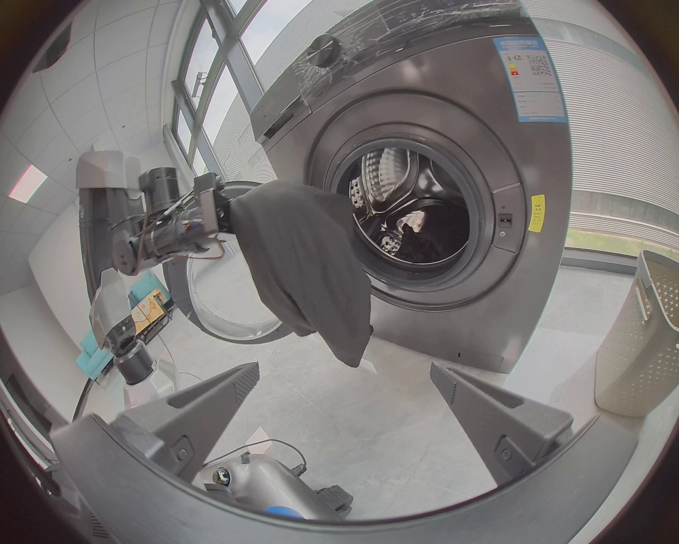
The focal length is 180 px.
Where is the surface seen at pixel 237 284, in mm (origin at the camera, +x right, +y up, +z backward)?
(-966, -119, -1610)

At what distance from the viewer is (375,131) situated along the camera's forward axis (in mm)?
247

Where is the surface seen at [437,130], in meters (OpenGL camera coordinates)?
(0.133, 0.194, -0.194)

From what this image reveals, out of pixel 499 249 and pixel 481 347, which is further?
pixel 481 347

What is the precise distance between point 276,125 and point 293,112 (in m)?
0.067

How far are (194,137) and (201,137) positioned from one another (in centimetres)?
12.7

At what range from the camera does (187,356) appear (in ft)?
3.481

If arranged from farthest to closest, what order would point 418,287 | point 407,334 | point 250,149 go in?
point 250,149 > point 407,334 > point 418,287

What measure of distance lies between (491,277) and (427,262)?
173 mm

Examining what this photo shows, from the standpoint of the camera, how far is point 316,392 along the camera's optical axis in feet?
1.908

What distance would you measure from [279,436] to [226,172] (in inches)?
102.97

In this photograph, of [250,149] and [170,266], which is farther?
[250,149]

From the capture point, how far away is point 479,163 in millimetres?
189

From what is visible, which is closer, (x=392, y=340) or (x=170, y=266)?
(x=170, y=266)

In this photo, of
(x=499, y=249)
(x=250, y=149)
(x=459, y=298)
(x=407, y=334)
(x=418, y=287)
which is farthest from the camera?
(x=250, y=149)

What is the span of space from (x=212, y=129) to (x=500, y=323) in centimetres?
283.6

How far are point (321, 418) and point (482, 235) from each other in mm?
652

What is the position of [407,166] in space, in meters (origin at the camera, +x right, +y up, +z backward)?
(0.204, 0.318, -0.488)

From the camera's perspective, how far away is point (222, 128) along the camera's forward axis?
4.699 ft

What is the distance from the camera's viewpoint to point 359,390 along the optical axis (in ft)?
1.770

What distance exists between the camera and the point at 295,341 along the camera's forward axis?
834mm

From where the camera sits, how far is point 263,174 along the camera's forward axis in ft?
4.962

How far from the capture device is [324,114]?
261 mm
